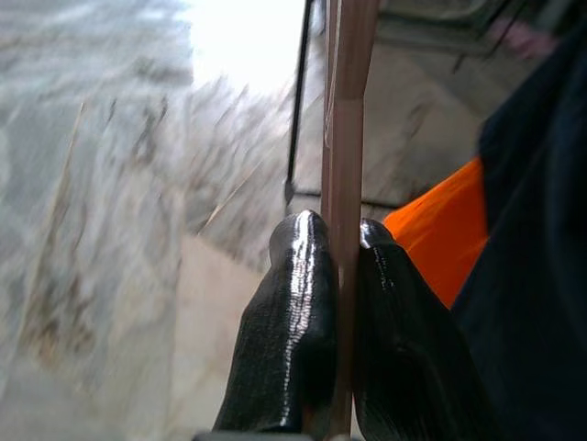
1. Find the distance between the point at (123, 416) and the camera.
66.0 centimeters.
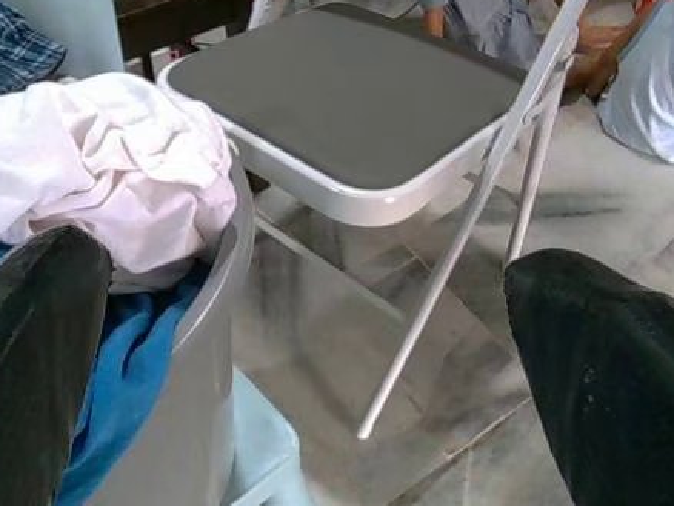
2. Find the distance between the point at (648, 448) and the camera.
7.2 centimeters.
